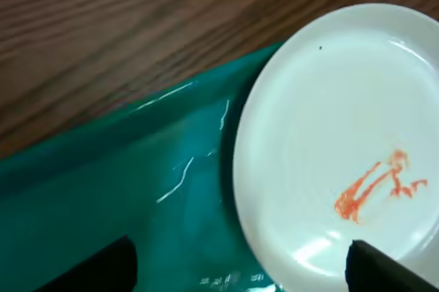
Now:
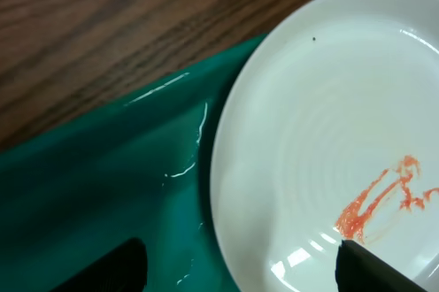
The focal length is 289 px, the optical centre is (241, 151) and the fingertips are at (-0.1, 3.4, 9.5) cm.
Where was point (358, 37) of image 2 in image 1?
[358, 47]
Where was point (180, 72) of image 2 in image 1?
[209, 71]
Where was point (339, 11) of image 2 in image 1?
[342, 25]
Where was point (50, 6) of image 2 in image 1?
[107, 15]
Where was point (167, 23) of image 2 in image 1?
[199, 31]
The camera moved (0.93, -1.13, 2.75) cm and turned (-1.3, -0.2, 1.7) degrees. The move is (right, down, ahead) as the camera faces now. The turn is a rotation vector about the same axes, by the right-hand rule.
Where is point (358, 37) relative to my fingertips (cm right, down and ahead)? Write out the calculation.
Same point in image 1: (358, 47)
Lens distortion: small
With the camera's turn undone = (358, 47) rotated by (1.3, 0.2, -1.7) degrees = (357, 36)
Parallax in x = 357 - 358 = -1 px, too small to triangulate
Estimated depth ~ 15.8 cm
Right of the camera = (x - centre x) * depth / focal length = (358 - 241) * 15.8 / 289 = 6.4 cm
Down from the camera = (y - centre y) * depth / focal length = (37 - 151) * 15.8 / 289 = -6.2 cm
Offset = (right, down, depth) - fingertips = (6.4, -6.2, 15.8) - (-0.1, 3.4, 9.5) = (6.5, -9.6, 6.3) cm
Between the fingers? no
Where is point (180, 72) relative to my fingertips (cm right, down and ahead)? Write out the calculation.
Same point in image 1: (209, 71)
Lens distortion: small
With the camera's turn undone = (209, 71) rotated by (1.3, 0.2, -1.7) degrees = (207, 65)
Parallax in x = 207 - 180 = 27 px
Pixels from centre = 207 - 241 = -34 px
Depth = (focal length * move right - pixels from centre * move ahead) / parallax = (289 * 0.93 - (-34) * 2.75) / 27 = (268.77 - (-93.5)) / 27 = 362.27 / 27 = 13.4 cm
Right of the camera = (x - centre x) * depth / focal length = (180 - 241) * 13.4 / 289 = -2.8 cm
Down from the camera = (y - centre y) * depth / focal length = (72 - 151) * 13.4 / 289 = -3.7 cm
Offset = (right, down, depth) - fingertips = (-2.8, -3.7, 13.4) - (-0.1, 3.4, 9.5) = (-2.7, -7.1, 3.9) cm
Between the fingers? no
